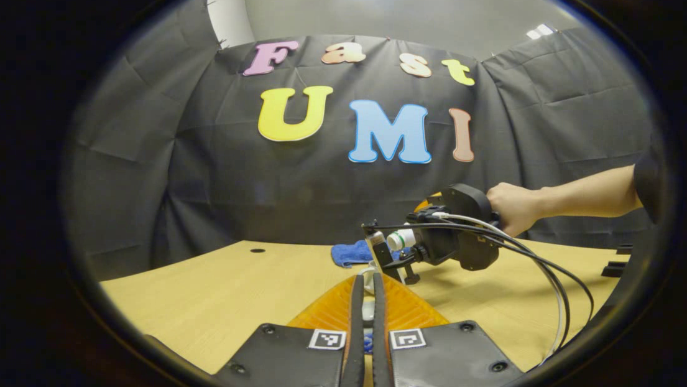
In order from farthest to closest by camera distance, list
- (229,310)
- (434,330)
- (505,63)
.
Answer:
(505,63) > (229,310) > (434,330)

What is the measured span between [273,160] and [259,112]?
276 millimetres

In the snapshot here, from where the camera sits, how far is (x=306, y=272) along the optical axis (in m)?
0.501

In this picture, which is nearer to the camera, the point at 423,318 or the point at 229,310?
the point at 423,318

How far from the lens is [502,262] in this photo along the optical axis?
0.405 metres

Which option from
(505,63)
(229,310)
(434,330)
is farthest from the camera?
(505,63)

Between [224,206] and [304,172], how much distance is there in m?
0.419

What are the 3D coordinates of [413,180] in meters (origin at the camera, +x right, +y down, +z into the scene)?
(0.297, -0.061, 0.818)

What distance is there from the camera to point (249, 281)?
40.0 cm

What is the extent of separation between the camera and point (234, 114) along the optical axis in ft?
2.550

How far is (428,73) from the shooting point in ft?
2.835

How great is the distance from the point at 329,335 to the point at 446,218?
0.230m

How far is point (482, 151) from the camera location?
0.840m

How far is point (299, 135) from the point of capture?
2.625ft

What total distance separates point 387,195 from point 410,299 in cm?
73.5

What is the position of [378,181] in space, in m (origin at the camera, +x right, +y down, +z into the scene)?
(0.141, -0.056, 0.813)

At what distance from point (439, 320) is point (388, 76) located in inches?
43.50

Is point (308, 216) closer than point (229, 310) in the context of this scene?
No

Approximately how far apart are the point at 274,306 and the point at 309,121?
773mm

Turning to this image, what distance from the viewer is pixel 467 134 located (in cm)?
83.5

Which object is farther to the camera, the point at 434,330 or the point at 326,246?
the point at 326,246

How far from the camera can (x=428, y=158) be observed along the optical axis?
818 mm

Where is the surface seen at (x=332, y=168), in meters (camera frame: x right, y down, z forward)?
(-0.044, -0.112, 0.810)
